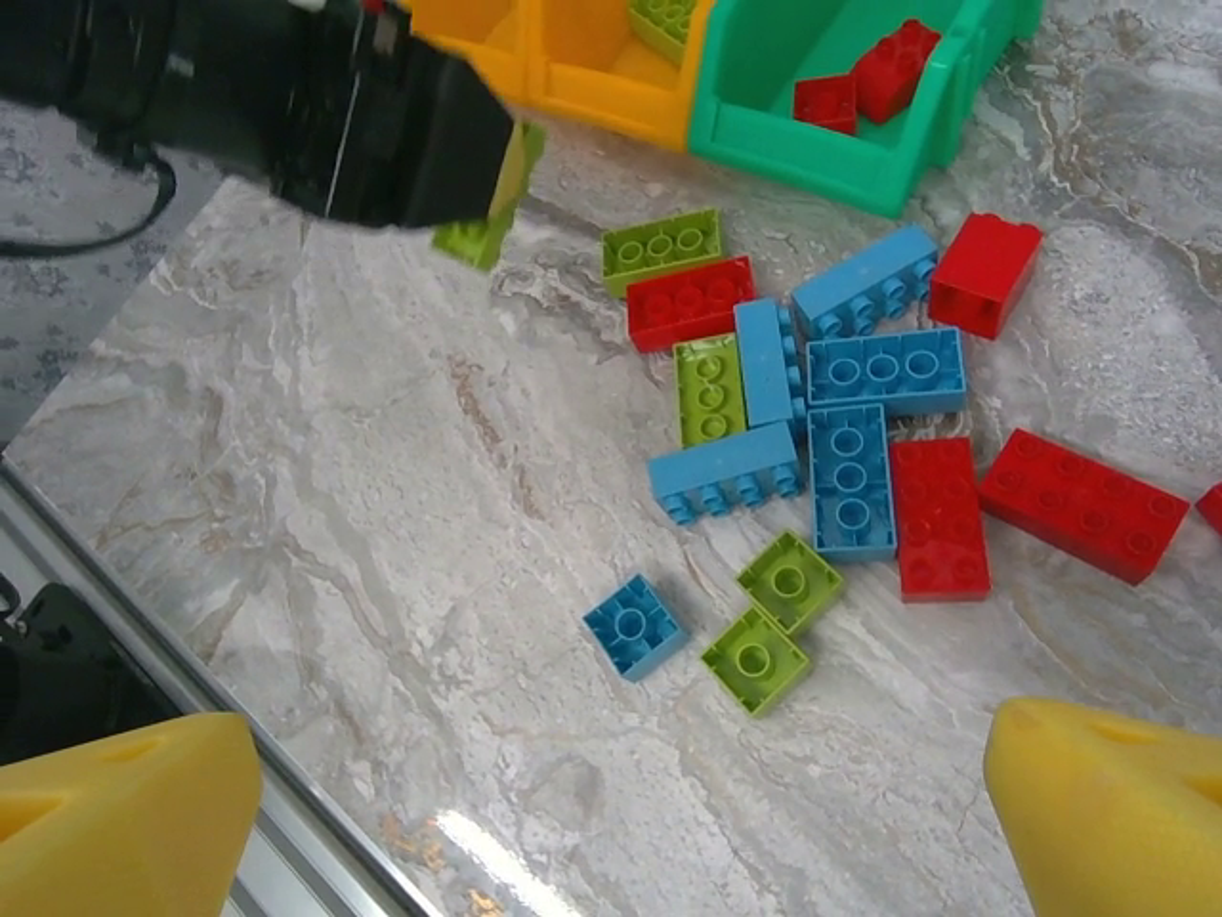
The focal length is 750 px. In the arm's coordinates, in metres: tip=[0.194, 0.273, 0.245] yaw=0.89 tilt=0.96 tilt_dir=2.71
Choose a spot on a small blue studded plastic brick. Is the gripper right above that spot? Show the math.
Small blue studded plastic brick: pixel (871, 287)
Going straight down, the gripper lands at: (820, 804)
Error right in the picture ≈ 0.056 m
Error up in the picture ≈ 0.206 m
Picture right, in the arm's axes = (cos(yaw), sin(yaw)) = (cos(0.89), sin(0.89)) = (0.629, 0.777)
Picture up, in the arm's axes = (-sin(yaw), cos(yaw)) = (-0.777, 0.629)
Move = error right · picture right + error up · picture up = 0.056 · (0.629, 0.777) + 0.206 · (-0.777, 0.629) = (-0.125, 0.173) m
New position = tip + move = (0.194, 0.273) + (-0.125, 0.173) = (0.069, 0.446) m
Distance to move = √((-0.125)² + 0.173²) = 0.213 m
Lined up (within 0.02 m)? 0.213 ≥ 0.02, so no
